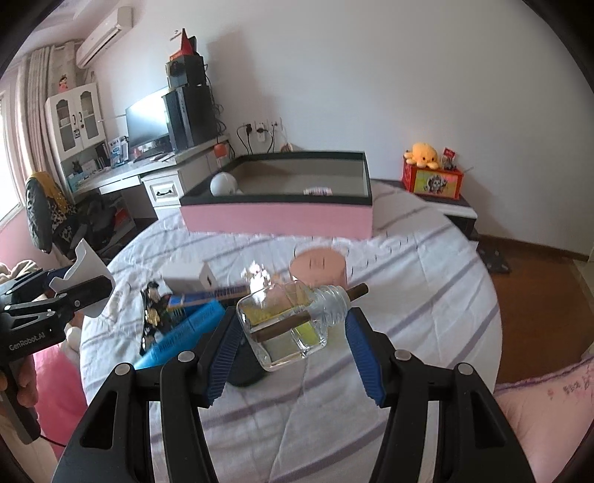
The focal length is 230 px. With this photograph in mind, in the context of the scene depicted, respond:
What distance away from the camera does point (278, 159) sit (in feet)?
1.520

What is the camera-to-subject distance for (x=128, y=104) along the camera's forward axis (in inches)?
48.50

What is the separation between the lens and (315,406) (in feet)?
0.423

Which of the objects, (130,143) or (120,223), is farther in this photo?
(120,223)

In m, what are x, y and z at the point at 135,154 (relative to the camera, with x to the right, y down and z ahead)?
(-1.330, -0.846, 1.473)

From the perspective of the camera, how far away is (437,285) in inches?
7.75

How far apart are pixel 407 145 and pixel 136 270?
1.359m

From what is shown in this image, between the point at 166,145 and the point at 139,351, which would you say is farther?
the point at 166,145

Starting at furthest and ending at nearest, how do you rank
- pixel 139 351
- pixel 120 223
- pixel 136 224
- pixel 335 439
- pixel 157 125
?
pixel 136 224 → pixel 120 223 → pixel 157 125 → pixel 139 351 → pixel 335 439

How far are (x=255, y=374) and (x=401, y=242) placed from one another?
221 millimetres

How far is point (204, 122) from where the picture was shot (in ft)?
3.580

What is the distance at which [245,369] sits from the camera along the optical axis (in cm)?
14.7

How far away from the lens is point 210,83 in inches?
42.85

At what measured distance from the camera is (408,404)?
48 millimetres

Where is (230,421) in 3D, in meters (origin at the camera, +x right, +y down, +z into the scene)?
(-0.042, 0.115, 0.122)

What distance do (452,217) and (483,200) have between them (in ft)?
1.829

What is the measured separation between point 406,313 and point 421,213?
19.7 cm

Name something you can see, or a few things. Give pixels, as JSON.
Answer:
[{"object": "clear glass bottle", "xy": [286, 323]}]
